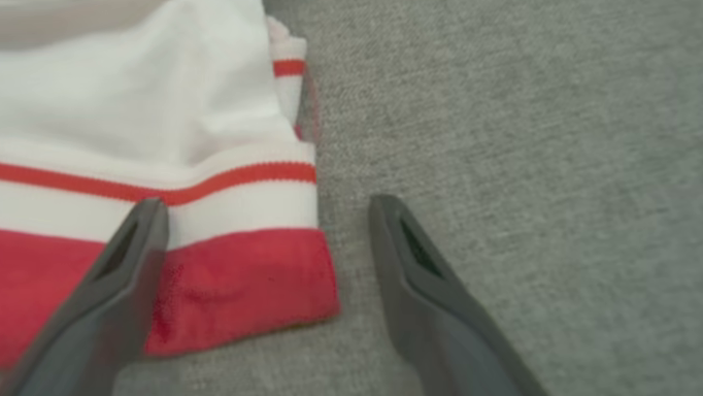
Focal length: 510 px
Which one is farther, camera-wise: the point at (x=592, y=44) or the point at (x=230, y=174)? The point at (x=592, y=44).
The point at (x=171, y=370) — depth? Approx. 8.8 cm.
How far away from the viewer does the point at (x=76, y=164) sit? Approx. 9.9 cm.
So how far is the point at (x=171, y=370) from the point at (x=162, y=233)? Approx. 2.5 cm.
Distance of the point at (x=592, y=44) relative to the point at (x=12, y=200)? Approx. 12.9 cm.
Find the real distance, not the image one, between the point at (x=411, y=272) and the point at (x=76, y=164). Approx. 7.1 cm.
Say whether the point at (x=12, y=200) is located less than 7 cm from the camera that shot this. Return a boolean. False
